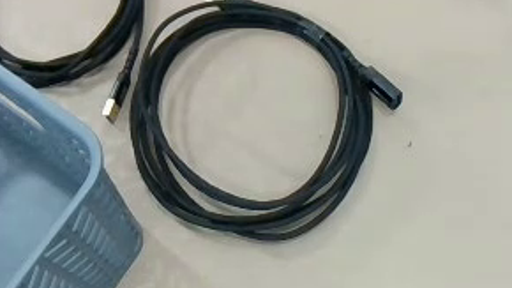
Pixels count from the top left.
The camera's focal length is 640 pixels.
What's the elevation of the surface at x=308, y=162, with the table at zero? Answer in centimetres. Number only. 0.0
